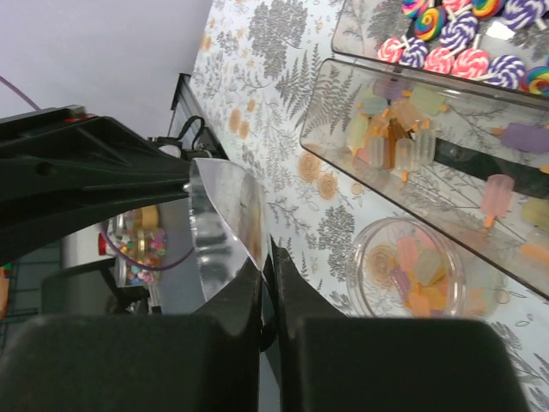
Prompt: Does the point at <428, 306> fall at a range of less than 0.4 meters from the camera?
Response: Yes.

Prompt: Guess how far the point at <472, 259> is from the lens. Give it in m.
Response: 0.238

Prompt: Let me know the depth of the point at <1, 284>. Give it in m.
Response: 2.167

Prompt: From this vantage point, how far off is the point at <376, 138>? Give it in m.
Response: 0.295

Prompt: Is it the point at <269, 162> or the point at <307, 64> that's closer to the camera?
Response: point at <307, 64>

